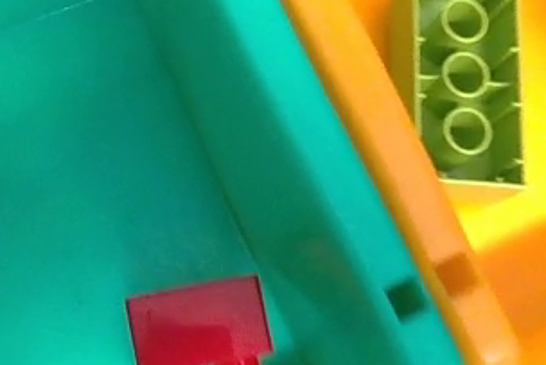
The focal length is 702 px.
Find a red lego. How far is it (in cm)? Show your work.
Location: (200, 336)
Endpoints: (133, 350), (267, 325)
Size in the image = √((267 - 133)² + (350 - 325)²) = 136 px
True size ≈ 3.1 cm
Depth = focal length × true size / size in the image = 702 × 3.1 / 136 = 16.0 cm
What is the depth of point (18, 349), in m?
0.186
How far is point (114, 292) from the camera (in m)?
0.191
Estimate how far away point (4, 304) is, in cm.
18.7
